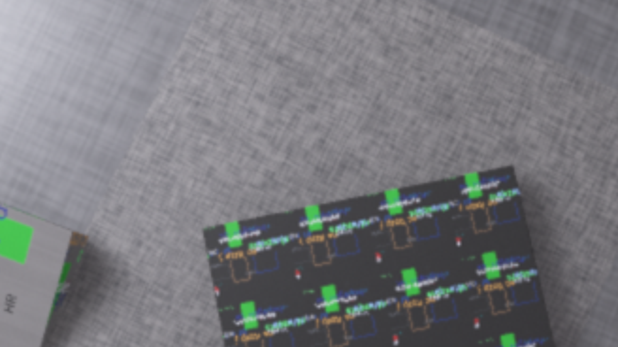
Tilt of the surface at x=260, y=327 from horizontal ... 0 deg
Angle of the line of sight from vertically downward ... 6 deg
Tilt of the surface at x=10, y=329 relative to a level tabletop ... 29 deg
